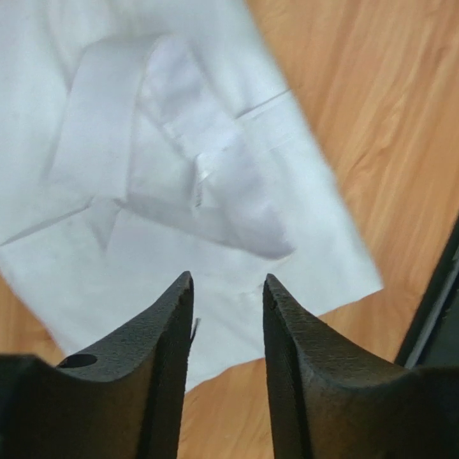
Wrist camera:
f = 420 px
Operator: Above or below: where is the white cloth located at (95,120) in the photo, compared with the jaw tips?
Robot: above
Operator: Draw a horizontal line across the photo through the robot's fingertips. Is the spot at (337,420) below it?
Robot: yes
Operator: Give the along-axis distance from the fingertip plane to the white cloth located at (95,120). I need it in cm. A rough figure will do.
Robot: 15 cm
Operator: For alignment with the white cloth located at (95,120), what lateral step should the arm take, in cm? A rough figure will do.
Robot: left by 9 cm
